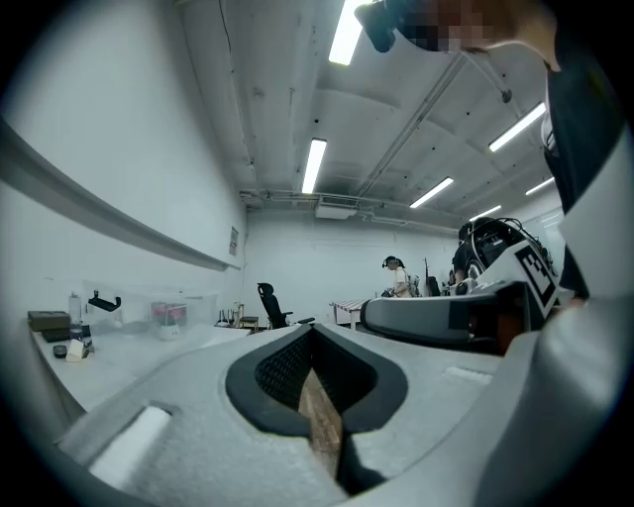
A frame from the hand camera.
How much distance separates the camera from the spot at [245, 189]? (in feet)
approximately 9.4 feet
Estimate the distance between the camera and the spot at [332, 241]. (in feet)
approximately 13.0 feet
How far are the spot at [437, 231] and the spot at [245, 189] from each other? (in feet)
approximately 21.4 feet
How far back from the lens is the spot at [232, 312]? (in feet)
approximately 8.2 feet
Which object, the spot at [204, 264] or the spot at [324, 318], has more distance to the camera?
the spot at [324, 318]
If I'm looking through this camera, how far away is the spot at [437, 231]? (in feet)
approximately 15.7 feet
